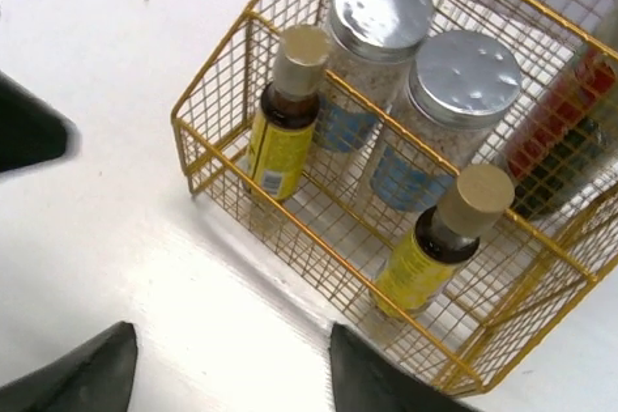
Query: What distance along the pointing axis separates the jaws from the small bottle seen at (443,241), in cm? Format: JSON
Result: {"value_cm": 10.7}
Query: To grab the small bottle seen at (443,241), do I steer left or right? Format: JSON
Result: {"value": "right"}
